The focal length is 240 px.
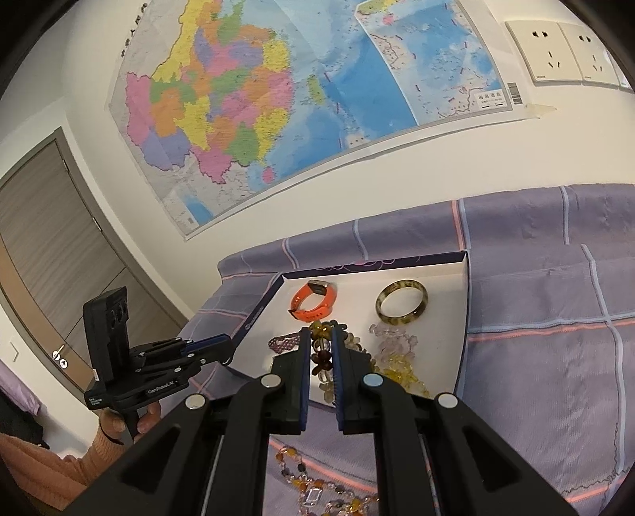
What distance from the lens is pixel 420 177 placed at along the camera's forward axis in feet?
0.98

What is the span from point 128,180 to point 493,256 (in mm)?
1130

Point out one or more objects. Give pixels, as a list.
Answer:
- bracelet [322, 349]

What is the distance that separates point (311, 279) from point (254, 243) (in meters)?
0.26

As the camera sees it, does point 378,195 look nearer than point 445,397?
No

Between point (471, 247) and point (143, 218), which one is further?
point (143, 218)

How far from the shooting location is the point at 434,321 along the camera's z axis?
22.3 cm

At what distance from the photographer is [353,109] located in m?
0.27

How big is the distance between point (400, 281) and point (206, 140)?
45.9 centimetres

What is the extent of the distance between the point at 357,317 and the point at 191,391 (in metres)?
0.29

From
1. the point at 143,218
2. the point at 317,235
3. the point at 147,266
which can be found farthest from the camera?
the point at 147,266

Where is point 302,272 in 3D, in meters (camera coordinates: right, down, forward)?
(-0.027, -0.003, 0.389)

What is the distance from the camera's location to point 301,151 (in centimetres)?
35.3

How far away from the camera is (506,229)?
9.92 inches

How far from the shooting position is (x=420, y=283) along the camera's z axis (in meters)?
0.26

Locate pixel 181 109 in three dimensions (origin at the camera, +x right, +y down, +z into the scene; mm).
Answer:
(-298, -358, 372)

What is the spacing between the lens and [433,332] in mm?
214

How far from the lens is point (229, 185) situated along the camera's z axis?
481 millimetres
